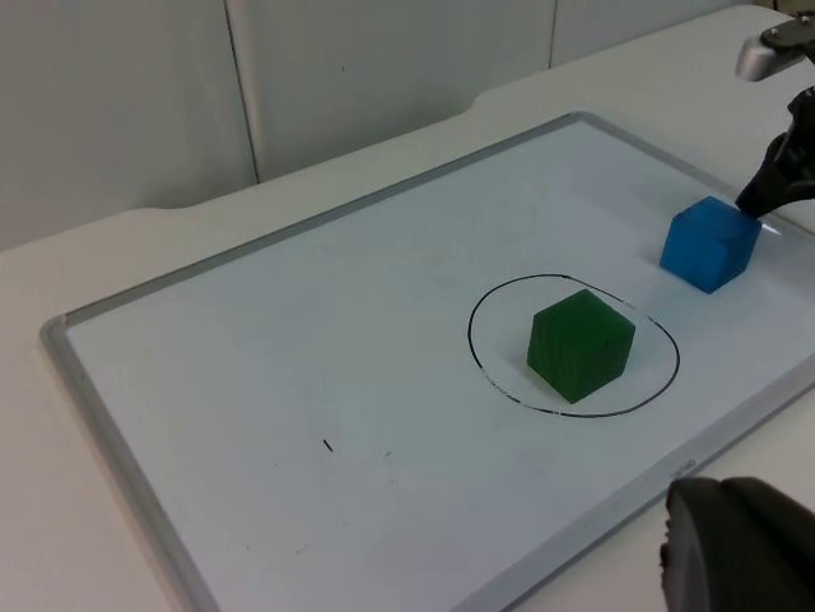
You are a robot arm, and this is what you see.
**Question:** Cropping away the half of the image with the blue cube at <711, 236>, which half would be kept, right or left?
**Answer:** left

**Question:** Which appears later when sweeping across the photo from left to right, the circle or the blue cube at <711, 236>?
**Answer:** the blue cube

